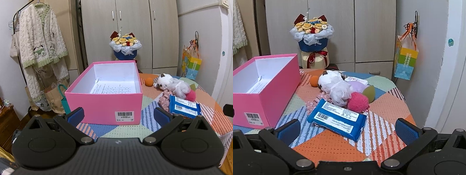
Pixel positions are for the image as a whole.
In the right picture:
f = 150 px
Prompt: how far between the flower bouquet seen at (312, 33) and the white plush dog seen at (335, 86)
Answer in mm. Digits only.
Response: 568

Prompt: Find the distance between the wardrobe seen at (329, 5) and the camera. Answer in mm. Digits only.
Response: 991

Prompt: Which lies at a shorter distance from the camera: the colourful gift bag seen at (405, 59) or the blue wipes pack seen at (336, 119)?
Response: blue wipes pack

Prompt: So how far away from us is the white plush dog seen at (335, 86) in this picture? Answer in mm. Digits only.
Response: 386

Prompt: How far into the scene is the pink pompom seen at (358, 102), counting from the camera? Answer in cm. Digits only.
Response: 37.9

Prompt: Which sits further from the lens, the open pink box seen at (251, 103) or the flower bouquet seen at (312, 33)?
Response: flower bouquet

